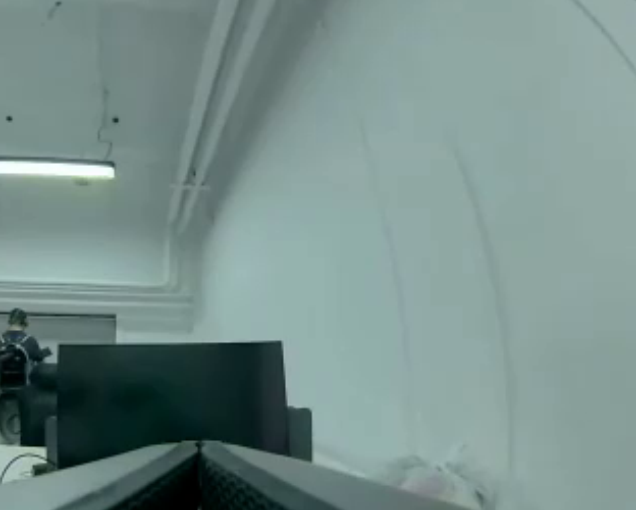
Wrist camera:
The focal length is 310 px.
> Which of the spot at <292, 221> and the spot at <268, 429> is at the greater distance from the camera? Tell me briefly.
The spot at <292, 221>, it's more distant.
> Which of the spot at <182, 84> and the spot at <29, 362> is at the greater distance from the camera? Tell me briefly.
The spot at <182, 84>, it's more distant.
> Which of the spot at <27, 184> and the spot at <280, 258> is at the greater distance from the camera? Tell me briefly.
The spot at <27, 184>, it's more distant.
> Range to the spot at <33, 33>? Tell me briefly.
4.7 ft, roughly.
> What's the straight distance from the spot at <33, 33> over to the spot at <27, 184>? Tell me briefly.
Best guess: 6.5 ft.
> Distance between the spot at <280, 258> and the spot at <29, 362> please
Tell me briefly.
About 7.2 ft apart.
